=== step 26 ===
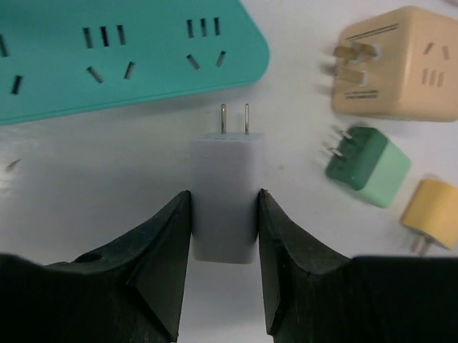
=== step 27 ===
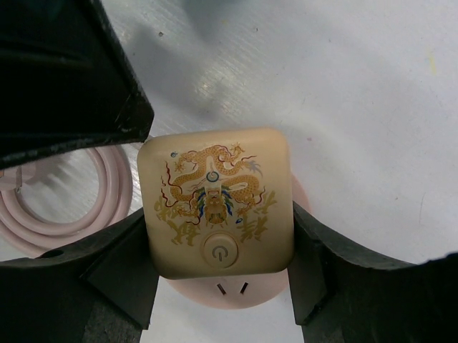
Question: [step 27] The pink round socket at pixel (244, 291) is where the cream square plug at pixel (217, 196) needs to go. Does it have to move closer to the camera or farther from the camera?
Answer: Farther.

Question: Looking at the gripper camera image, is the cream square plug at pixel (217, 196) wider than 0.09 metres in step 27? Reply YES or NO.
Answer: NO.

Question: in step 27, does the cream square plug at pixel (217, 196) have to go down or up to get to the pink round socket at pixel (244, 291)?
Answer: Down.

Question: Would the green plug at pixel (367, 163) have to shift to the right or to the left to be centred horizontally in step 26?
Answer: Left.

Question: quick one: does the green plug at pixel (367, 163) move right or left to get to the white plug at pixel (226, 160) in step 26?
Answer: Left.

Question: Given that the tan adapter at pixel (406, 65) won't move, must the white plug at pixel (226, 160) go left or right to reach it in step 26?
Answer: Right.

